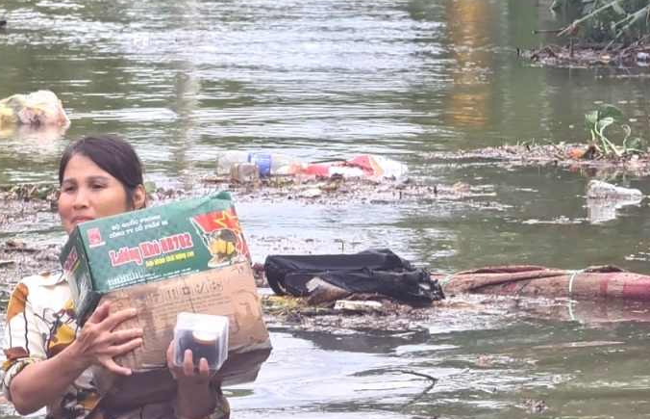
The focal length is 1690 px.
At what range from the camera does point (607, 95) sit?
552 inches

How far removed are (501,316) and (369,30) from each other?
1171cm

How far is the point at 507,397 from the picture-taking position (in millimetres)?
5684

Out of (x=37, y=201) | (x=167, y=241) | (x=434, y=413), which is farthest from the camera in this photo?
(x=37, y=201)

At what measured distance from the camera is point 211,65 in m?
15.5

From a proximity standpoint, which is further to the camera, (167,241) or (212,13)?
(212,13)

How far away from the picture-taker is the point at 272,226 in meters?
8.86

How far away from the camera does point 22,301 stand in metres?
4.27

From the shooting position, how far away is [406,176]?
10226mm

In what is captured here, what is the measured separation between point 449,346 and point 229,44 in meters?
10.8

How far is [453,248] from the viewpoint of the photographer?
8317 mm

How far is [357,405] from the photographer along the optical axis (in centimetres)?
564

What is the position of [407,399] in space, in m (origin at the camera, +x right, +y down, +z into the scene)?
(0.28, 0.64, 5.69)

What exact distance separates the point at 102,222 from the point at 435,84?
10.7 meters

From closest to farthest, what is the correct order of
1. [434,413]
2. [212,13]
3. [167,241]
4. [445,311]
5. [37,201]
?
1. [167,241]
2. [434,413]
3. [445,311]
4. [37,201]
5. [212,13]

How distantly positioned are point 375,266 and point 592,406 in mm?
1896

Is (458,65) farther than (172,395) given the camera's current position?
Yes

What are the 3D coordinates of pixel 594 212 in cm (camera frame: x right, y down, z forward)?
(148, 2, 932)

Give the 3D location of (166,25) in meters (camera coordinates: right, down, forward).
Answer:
(-1.75, -2.03, 18.61)

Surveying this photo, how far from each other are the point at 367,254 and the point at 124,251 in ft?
11.2

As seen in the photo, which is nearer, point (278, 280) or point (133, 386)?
point (133, 386)

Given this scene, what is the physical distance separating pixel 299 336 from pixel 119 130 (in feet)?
17.9

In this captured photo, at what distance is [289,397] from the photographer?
19.0ft
